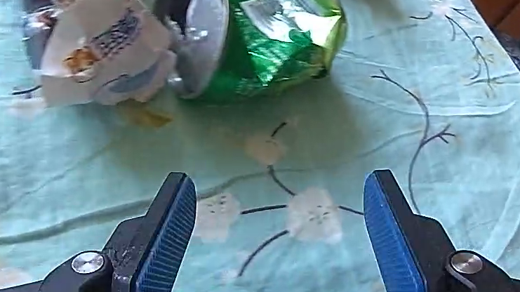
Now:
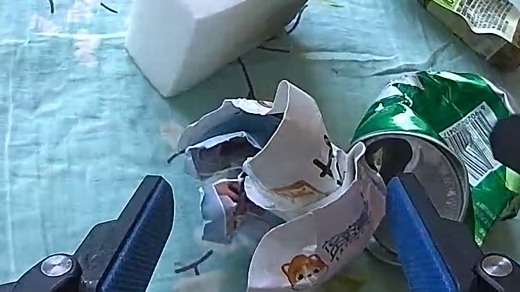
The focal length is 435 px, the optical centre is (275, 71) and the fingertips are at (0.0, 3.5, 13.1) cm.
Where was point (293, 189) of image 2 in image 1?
out of view
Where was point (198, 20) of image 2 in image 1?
out of view
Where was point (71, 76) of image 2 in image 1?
out of view
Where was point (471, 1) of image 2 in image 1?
out of view
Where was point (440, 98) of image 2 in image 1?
out of view
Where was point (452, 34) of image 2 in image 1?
out of view
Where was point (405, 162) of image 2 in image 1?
[186, 5]
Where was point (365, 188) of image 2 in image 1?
[130, 2]
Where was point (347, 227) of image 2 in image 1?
[110, 27]
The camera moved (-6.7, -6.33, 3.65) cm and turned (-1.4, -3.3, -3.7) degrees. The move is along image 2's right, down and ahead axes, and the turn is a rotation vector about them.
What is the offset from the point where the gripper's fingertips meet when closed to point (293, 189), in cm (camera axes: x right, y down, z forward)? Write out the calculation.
Match in image 1: out of view, so can't triangulate
Depth by eye ≈ 10.3 cm
Right of the camera = (x − centre x) × depth / focal length = (293 − 275) × 10.3 / 435 = 0.4 cm
Down from the camera = (y − centre y) × depth / focal length = (189 − 71) × 10.3 / 435 = 2.8 cm
Offset = (right, down, depth) − fingertips = (0.4, 2.8, 10.3) − (0.0, 3.5, 13.1) = (0.4, -0.7, -2.8) cm
Between the fingers? maybe
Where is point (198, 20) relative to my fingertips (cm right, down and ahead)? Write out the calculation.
Match in image 1: out of view, so can't triangulate
Depth by eye ≈ 12.0 cm
Right of the camera = (x − centre x) × depth / focal length = (198 − 275) × 12.0 / 435 = -2.1 cm
Down from the camera = (y − centre y) × depth / focal length = (20 − 71) × 12.0 / 435 = -1.4 cm
Offset = (right, down, depth) − fingertips = (-2.1, -1.4, 12.0) − (0.0, 3.5, 13.1) = (-2.1, -4.9, -1.1) cm
Between the fingers? no
